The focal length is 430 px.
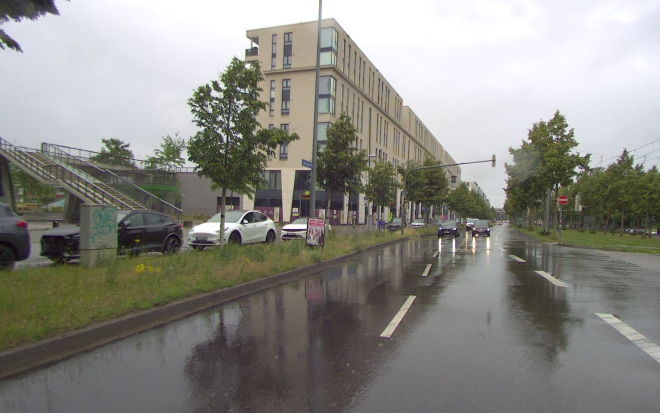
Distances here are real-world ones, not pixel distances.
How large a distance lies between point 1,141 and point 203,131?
40123 mm

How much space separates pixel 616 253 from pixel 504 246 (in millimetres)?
5041

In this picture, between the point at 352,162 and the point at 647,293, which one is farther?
the point at 352,162

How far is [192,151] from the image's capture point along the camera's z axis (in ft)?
40.6

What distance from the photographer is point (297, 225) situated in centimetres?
2436

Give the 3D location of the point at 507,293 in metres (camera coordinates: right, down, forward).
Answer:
(3.52, 1.66, 8.44)

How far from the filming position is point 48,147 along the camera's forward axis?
148 feet

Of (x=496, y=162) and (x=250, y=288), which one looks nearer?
(x=250, y=288)

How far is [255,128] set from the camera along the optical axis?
1303 centimetres

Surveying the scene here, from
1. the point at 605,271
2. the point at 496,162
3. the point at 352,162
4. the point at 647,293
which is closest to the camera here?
the point at 647,293

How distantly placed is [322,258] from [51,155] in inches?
1792

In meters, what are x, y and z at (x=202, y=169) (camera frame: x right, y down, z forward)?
(-3.79, -1.06, 12.82)

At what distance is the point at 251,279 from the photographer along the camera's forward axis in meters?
8.56

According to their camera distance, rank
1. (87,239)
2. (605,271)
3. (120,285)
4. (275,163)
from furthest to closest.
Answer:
(275,163)
(605,271)
(87,239)
(120,285)

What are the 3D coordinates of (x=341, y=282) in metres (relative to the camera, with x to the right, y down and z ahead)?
(0.25, 1.59, 9.33)

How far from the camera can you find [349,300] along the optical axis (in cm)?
2090

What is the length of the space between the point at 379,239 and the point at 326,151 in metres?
6.03

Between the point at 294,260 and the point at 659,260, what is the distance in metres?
14.5

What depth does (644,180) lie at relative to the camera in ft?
161

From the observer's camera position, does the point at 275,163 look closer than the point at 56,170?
No

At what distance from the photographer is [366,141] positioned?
68.6 meters

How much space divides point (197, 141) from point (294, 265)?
4.94 m

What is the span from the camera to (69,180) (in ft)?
121
